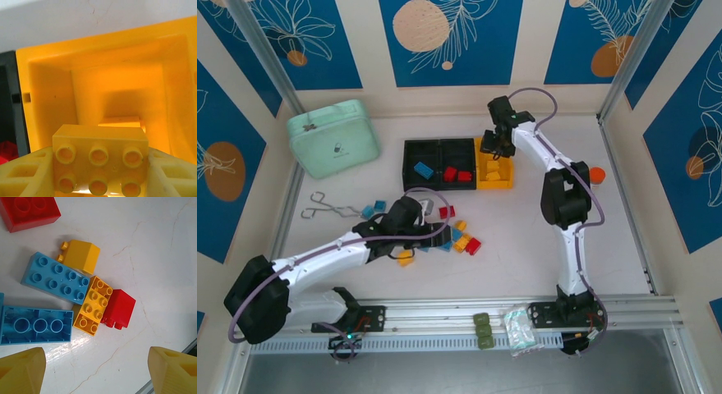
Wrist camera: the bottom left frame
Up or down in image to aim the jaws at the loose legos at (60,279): up
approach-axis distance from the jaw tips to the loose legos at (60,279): 0.08 metres
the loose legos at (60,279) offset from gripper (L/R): left: 0.03 metres
